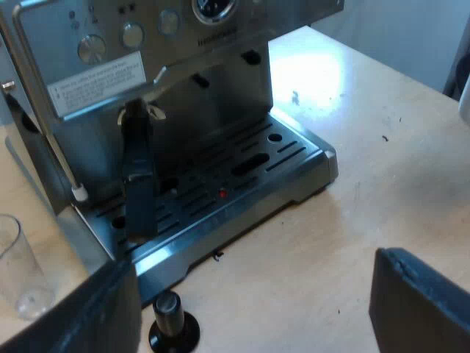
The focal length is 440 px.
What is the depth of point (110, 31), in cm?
29.5
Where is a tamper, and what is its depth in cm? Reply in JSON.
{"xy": [172, 323], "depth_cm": 40.0}
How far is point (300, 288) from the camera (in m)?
0.480
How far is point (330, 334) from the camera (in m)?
0.444
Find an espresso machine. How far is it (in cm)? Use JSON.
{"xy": [184, 44], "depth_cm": 34.0}
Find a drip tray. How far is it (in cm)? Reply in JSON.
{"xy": [309, 173], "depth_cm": 53.6}
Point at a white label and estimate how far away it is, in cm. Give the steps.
Position in the image: (95, 87)
Opposite edges: (52, 102), (142, 66)
Span in pixels = sqrt((142 - 52)**2 + (102 - 66)**2) = 97 px
Real span ~ 6.8 cm
Distance from the camera = focal length * real span / span in pixels = 440 * 6.8 / 97 = 30.8 cm
